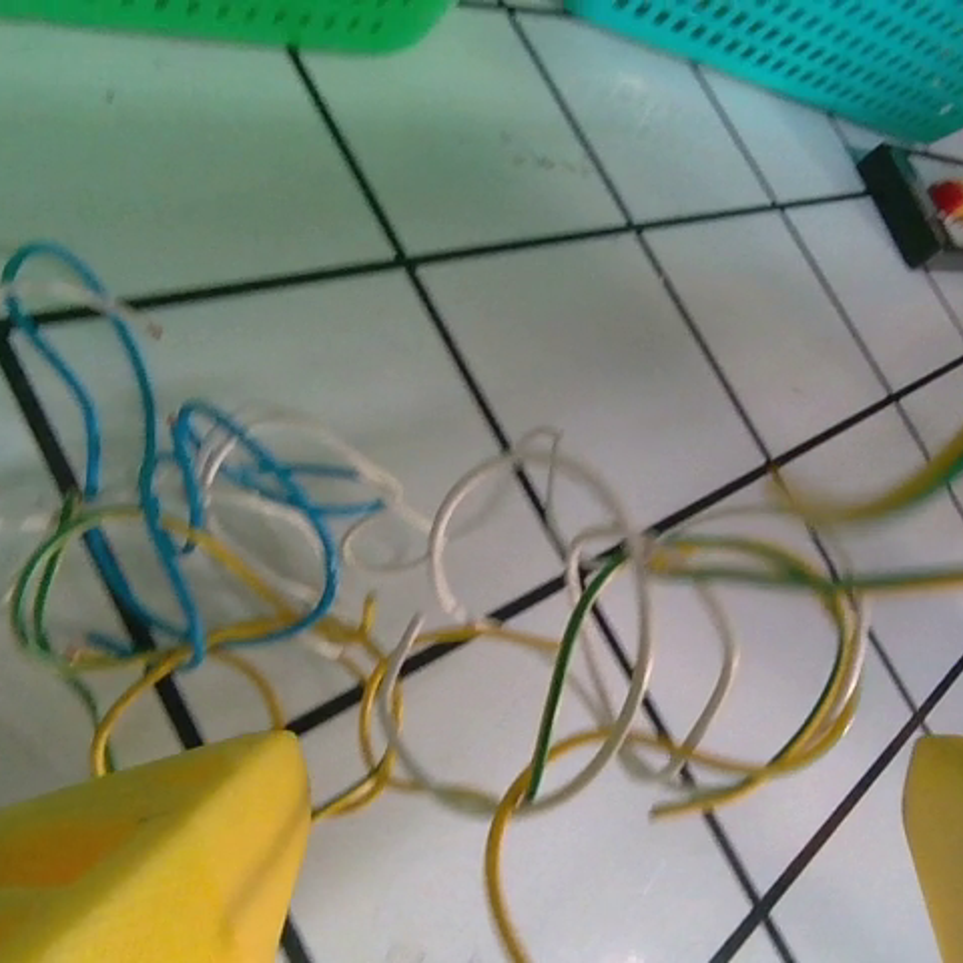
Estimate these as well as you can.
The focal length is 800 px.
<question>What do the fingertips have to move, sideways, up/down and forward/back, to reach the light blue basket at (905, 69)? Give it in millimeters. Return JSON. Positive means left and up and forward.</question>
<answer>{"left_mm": -149, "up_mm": 84, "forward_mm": 366}</answer>
